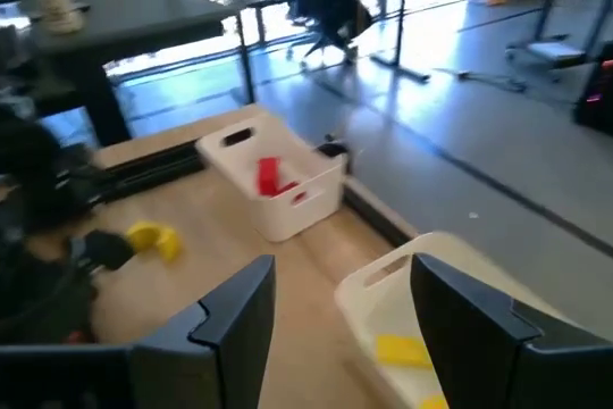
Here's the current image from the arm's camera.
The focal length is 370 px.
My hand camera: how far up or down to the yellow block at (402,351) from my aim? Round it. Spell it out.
Eight inches down.
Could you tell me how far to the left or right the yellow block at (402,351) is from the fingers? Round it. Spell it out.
Three inches right.
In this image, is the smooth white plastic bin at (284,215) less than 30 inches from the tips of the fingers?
Yes.
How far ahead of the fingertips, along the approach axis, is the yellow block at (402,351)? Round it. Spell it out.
Seven inches.
